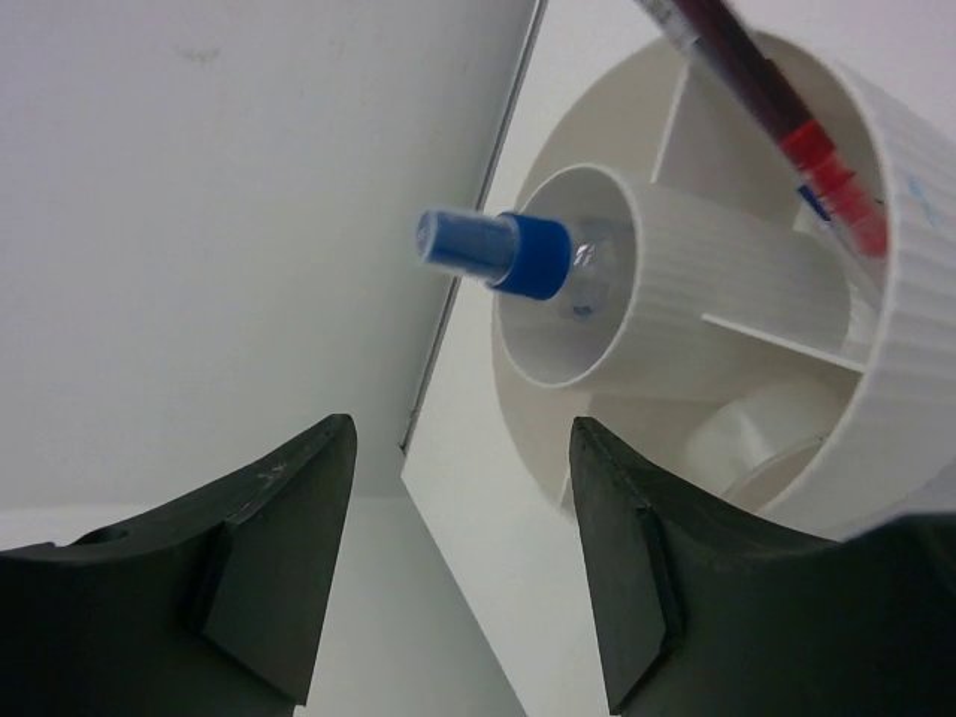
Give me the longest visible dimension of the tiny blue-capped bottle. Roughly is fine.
Approx. 52 millimeters.
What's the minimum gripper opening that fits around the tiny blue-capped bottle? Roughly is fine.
Approx. 21 millimeters.
